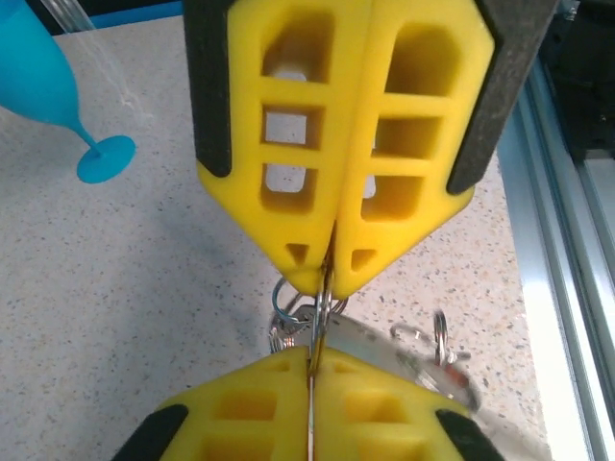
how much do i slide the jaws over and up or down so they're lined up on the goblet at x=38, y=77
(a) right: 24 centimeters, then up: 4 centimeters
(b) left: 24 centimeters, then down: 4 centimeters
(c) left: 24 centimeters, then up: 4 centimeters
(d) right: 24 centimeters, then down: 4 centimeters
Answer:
(c) left: 24 centimeters, then up: 4 centimeters
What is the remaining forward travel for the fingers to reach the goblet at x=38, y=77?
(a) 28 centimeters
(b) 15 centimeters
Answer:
(a) 28 centimeters
